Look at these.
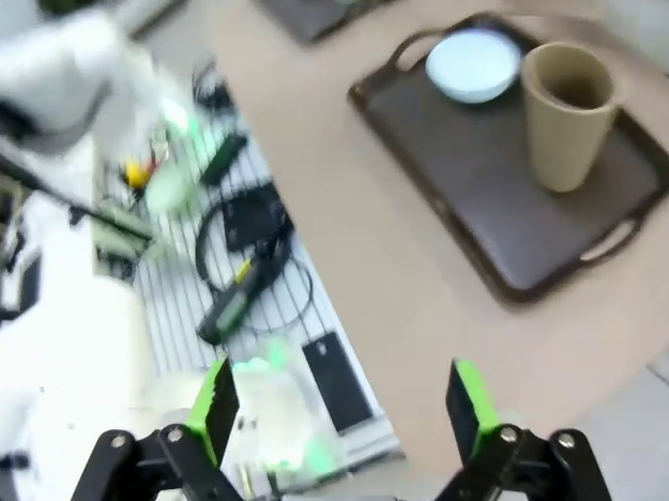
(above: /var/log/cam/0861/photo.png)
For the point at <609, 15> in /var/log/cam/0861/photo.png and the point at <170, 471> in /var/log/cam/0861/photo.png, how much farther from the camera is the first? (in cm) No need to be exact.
About 32 cm
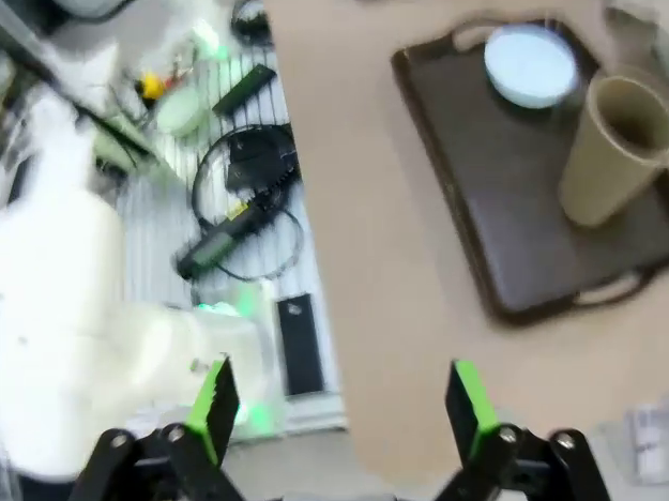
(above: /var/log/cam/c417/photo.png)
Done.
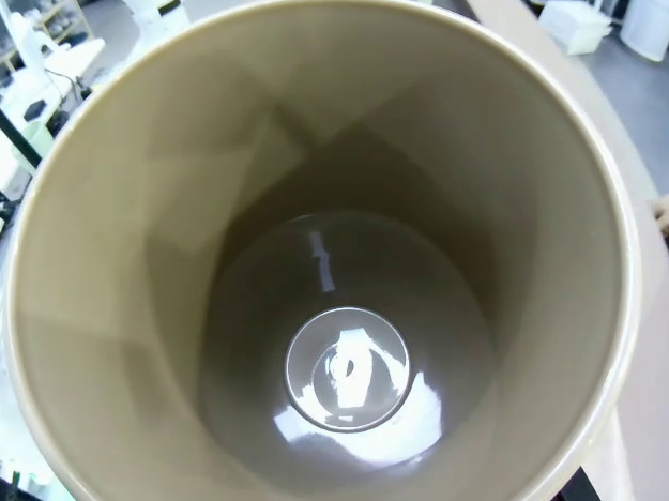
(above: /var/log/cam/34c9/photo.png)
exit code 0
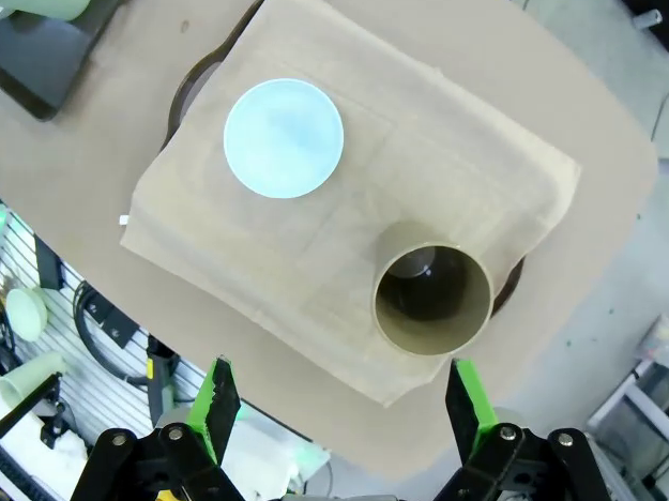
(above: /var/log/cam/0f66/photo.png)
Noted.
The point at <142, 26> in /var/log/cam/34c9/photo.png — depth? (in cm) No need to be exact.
About 67 cm
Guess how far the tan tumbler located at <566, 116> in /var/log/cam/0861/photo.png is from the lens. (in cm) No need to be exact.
About 26 cm
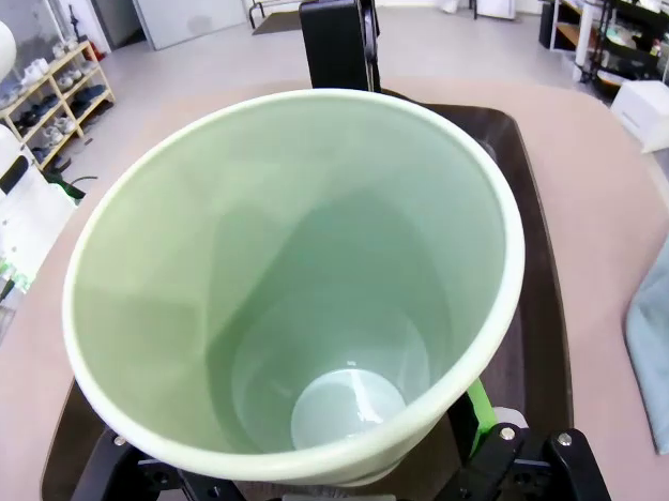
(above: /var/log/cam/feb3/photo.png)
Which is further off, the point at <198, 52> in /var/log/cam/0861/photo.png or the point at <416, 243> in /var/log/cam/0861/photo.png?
The point at <198, 52> in /var/log/cam/0861/photo.png
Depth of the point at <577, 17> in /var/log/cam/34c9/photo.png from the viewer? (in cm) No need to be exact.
About 171 cm
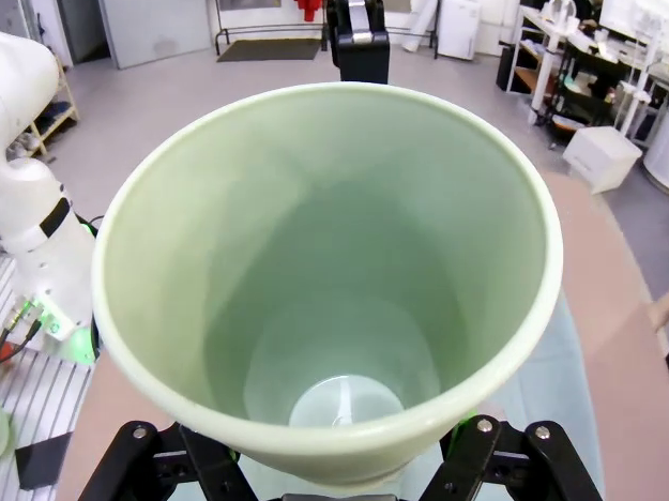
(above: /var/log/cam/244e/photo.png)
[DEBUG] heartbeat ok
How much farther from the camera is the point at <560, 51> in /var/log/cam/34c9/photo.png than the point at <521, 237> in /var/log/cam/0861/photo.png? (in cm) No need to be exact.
12 cm
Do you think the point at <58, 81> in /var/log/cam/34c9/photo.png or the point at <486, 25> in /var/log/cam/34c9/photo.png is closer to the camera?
The point at <486, 25> in /var/log/cam/34c9/photo.png
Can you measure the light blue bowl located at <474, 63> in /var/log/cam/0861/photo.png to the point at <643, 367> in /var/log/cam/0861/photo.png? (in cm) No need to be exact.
About 41 cm
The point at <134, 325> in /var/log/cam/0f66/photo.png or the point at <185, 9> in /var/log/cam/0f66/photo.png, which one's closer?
The point at <185, 9> in /var/log/cam/0f66/photo.png
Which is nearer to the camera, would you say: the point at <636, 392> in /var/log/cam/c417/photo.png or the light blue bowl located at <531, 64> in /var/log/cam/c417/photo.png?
The point at <636, 392> in /var/log/cam/c417/photo.png
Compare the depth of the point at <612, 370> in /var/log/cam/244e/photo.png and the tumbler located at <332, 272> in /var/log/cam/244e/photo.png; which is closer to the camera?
The tumbler located at <332, 272> in /var/log/cam/244e/photo.png
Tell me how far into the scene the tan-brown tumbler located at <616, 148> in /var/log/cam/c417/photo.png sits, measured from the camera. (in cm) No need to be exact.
About 23 cm
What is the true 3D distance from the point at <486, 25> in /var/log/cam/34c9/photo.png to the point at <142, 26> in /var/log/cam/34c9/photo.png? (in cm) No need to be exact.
About 69 cm
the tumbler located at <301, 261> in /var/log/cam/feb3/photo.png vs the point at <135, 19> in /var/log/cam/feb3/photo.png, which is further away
The point at <135, 19> in /var/log/cam/feb3/photo.png
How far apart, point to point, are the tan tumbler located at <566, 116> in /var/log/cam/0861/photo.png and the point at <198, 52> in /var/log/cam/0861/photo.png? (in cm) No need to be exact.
About 281 cm
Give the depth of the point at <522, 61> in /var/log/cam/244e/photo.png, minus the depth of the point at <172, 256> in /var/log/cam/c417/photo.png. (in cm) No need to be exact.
182 cm
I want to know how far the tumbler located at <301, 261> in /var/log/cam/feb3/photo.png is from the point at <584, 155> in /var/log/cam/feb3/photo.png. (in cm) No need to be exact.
About 30 cm
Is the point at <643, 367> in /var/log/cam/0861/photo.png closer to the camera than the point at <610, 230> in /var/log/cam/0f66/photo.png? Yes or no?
Yes
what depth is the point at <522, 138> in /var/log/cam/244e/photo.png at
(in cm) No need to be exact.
About 221 cm
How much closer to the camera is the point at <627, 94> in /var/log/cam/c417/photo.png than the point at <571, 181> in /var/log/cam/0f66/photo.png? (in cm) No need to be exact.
13 cm
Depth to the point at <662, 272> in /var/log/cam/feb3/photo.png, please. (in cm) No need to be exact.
About 21 cm
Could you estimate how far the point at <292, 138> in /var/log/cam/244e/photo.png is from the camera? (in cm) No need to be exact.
About 11 cm
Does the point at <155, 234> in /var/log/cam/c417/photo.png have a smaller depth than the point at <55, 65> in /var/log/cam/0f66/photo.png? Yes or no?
No
